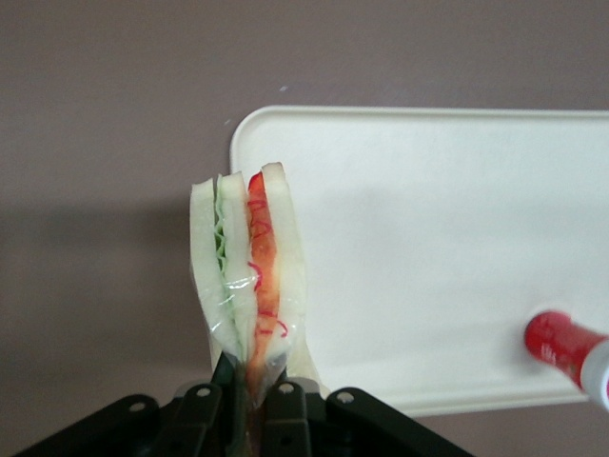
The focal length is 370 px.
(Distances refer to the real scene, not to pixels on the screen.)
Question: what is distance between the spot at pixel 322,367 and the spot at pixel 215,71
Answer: 25.8cm

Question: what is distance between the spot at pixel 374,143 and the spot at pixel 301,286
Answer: 19.8cm

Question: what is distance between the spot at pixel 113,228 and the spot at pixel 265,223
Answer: 19.4cm

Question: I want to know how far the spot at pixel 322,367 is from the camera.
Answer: 32.2cm

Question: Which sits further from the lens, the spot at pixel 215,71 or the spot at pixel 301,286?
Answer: the spot at pixel 215,71

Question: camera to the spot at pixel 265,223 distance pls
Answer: 14.6cm

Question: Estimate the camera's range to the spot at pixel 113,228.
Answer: 28.7cm

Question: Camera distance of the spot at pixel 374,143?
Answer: 30.1cm

